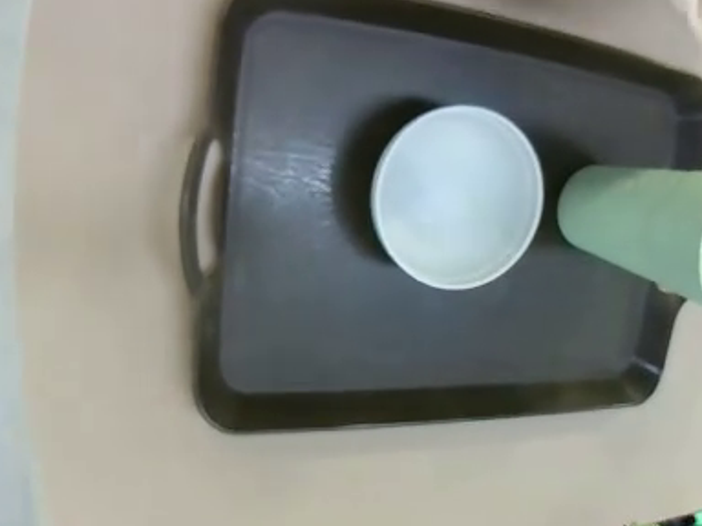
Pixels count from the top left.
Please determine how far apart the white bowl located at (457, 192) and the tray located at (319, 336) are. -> Around 0.141m.
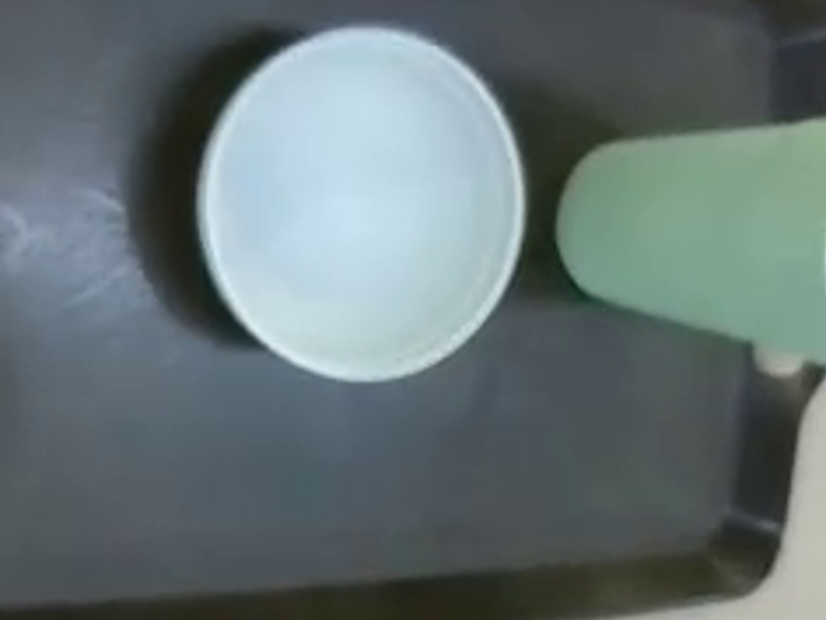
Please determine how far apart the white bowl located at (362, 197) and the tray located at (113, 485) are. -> Around 0.140m.
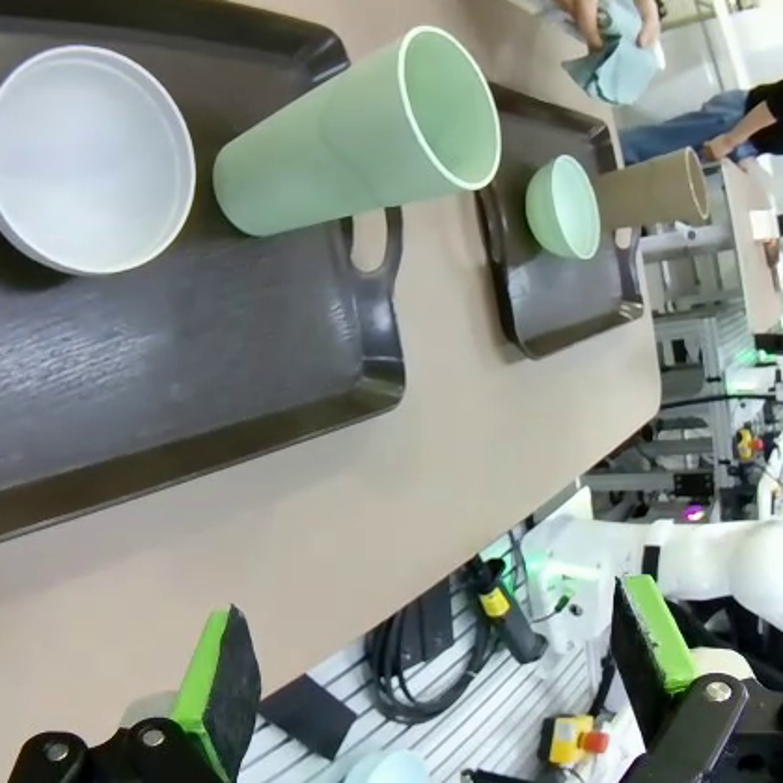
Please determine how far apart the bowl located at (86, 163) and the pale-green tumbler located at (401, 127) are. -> Around 0.172m.
